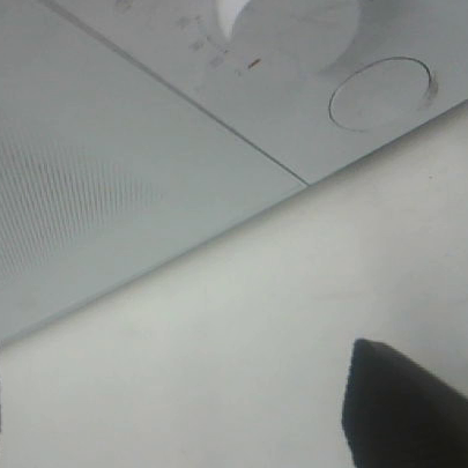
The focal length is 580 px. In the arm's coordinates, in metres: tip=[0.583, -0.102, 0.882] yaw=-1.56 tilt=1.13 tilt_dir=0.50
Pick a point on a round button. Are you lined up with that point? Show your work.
Round button: pixel (378, 91)
Spot straight below the gripper: (426, 466)
Offset right in the picture: about 0.037 m, ignoring height (the point only appears left of the landing spot because of the viewpoint)
Offset up in the picture: about 0.107 m
Picture right, in the arm's axes = (cos(yaw), sin(yaw)) = (cos(-1.56), sin(-1.56)) = (0.011, -1.000)
Picture up, in the arm's axes = (-sin(yaw), cos(yaw)) = (1.000, 0.011)
Move = offset right * picture right + offset up * picture up = 0.037 * (0.011, -1.000) + 0.107 * (1.000, 0.011) = (0.107, -0.036) m
Goal = tip + move = (0.583, -0.102) + (0.107, -0.036) = (0.690, -0.138) m
Length of the move = sqrt(0.107^2 + (-0.036)^2) = 0.113 m
Lined up (within 0.02 m)? 0.113 >= 0.02, so no
